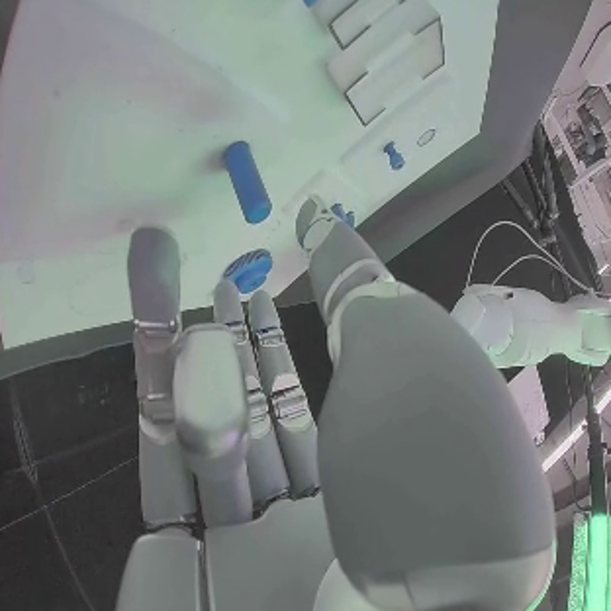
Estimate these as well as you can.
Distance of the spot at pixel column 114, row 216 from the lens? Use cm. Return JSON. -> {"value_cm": 14.0}
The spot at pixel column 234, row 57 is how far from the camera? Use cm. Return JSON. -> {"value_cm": 10.6}
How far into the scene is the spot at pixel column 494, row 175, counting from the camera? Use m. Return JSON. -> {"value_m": 0.495}
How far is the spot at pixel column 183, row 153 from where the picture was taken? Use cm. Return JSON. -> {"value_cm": 13.8}
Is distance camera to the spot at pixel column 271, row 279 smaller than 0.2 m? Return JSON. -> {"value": false}
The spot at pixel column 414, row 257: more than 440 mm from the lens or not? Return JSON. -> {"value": true}
